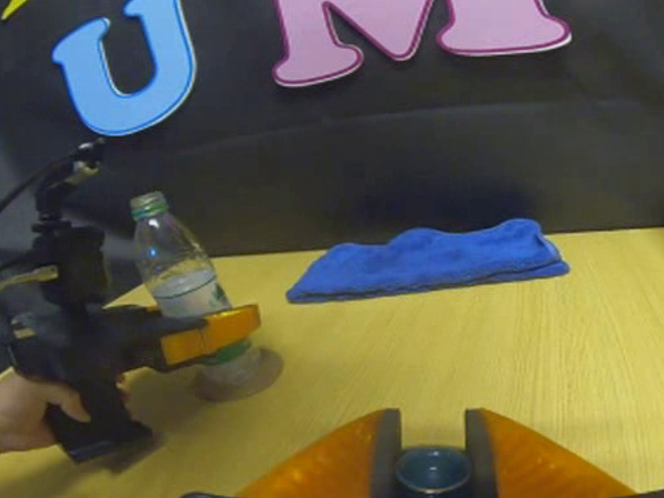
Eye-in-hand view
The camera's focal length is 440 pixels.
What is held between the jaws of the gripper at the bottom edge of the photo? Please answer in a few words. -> A small, round, dark blue object
Along the viewing direction, how far away is the point at (137, 408)? -> 39.0cm
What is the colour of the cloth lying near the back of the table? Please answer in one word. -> Blue
Roughly how far is the spot at (432, 474) from the round brown coaster at (243, 378) in the actual scene? -> 32.4cm
What's the distance to the spot at (432, 474) from the camera position? -> 9.9cm
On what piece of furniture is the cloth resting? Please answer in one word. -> Table
